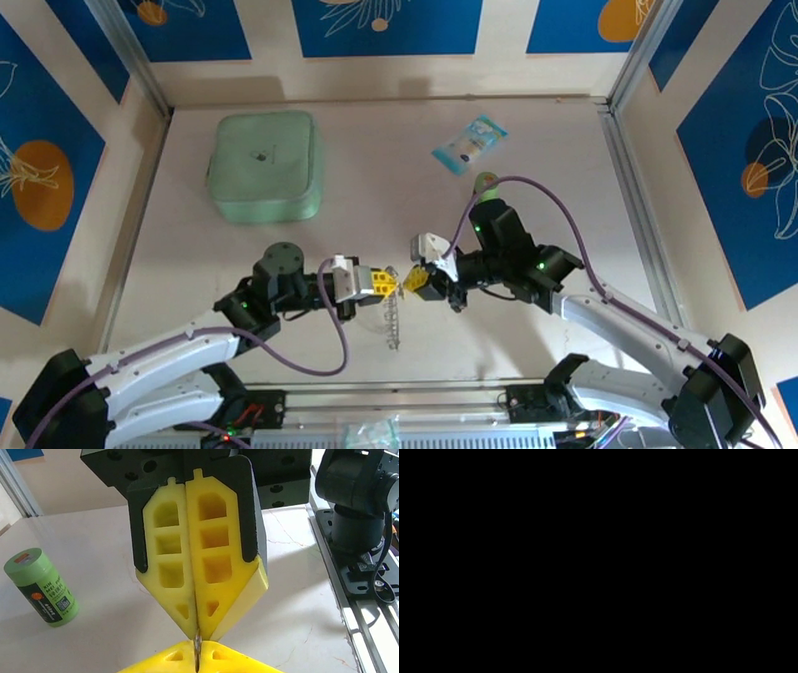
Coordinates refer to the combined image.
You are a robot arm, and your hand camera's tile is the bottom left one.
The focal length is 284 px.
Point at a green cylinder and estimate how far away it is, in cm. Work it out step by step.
Pixel: (41, 587)
Edge pixels: (17, 553), (70, 620)
Span in pixels = √((70 - 17)² + (620 - 553)²) = 85 px
Actual span ≈ 11.6 cm
Depth = focal length × actual span / span in pixels = 284 × 11.6 / 85 = 38.8 cm
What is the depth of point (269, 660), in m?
0.299
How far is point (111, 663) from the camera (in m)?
0.336
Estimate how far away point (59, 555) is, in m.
0.557
